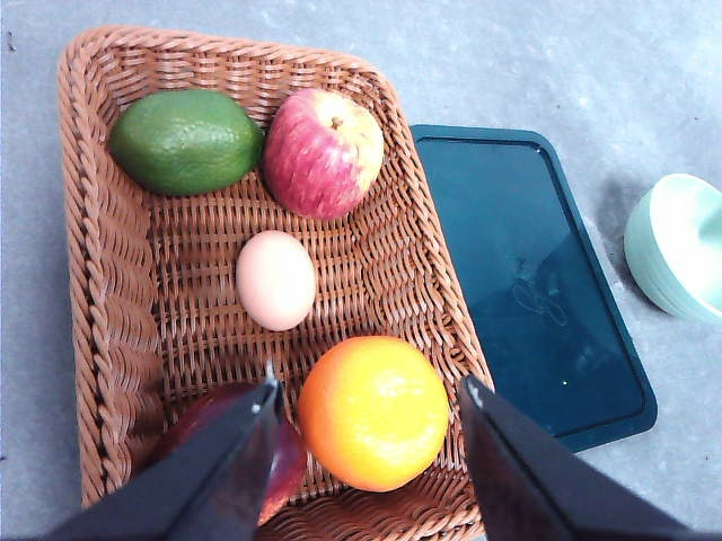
From the look of it, the red apple at <324, 141> is 286 millimeters from the camera.
The egg at <274, 267> measures 43 millimeters across.
A gripper closing on the green fruit at <182, 141> needs an opening of about 56 millimeters.
